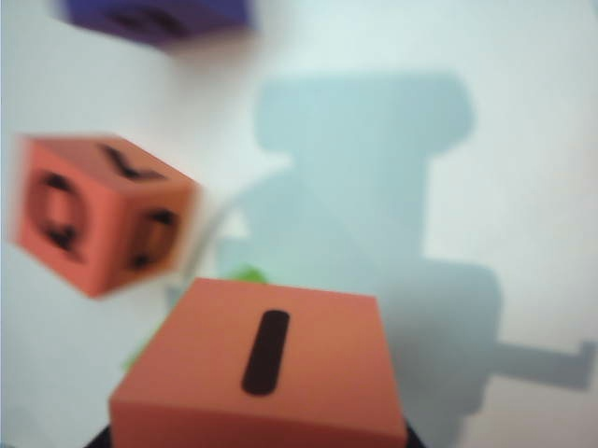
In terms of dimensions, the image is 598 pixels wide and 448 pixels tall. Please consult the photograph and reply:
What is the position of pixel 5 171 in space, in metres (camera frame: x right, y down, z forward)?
(-0.186, -0.033, 0.262)

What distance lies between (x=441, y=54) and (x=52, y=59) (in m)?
0.199

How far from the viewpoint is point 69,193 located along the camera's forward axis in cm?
17.1

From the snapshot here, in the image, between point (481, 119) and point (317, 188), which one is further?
point (317, 188)

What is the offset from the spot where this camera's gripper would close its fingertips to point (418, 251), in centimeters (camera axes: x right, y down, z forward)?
(5.4, -2.7, 7.5)

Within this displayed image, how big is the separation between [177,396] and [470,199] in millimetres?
124

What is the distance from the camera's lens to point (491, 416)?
0.561ft

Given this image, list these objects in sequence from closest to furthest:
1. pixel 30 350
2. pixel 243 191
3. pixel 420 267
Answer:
pixel 420 267
pixel 243 191
pixel 30 350

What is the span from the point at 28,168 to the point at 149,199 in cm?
5.2

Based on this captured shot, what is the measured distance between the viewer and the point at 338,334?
0.099 meters

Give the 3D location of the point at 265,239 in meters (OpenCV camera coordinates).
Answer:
(-0.019, 0.007, 0.197)

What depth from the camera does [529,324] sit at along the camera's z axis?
0.520ft

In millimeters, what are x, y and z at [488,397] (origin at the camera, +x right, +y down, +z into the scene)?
(72, 69, 170)

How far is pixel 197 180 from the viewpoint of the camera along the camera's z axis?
0.205m

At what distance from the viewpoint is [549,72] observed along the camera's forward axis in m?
0.140

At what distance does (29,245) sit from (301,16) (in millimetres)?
152

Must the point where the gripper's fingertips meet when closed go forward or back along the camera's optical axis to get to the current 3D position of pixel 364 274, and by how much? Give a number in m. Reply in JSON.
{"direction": "forward", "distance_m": 0.086}

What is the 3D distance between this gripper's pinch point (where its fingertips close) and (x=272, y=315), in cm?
1.8

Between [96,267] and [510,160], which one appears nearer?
[510,160]

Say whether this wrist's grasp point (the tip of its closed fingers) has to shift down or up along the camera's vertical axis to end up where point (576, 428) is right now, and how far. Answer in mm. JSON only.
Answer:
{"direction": "down", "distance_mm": 39}

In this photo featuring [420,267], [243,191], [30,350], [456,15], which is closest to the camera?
[456,15]

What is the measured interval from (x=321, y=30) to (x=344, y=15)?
1.0 centimetres

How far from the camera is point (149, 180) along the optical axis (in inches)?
7.06

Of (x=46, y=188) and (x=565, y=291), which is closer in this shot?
(x=565, y=291)

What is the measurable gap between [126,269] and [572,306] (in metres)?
0.177

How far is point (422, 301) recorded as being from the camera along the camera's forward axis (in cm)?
17.3

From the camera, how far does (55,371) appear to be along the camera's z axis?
0.281 meters
